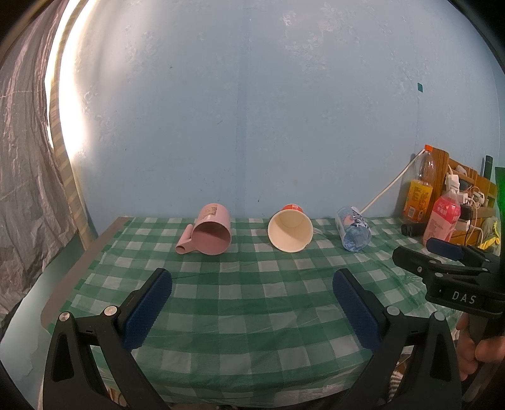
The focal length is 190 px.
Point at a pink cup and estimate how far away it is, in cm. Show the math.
Pixel: (209, 237)
Edge pixels: (203, 253), (204, 206)
Size in pixels = √((204 - 203)² + (253 - 206)²) = 47 px
Real size ≈ 9.5 cm
Distance = focal length × real size / size in pixels = 190 × 9.5 / 47 = 38.4 cm
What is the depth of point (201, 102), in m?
0.383
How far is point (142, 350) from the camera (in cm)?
16.7
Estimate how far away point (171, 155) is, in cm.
43.0
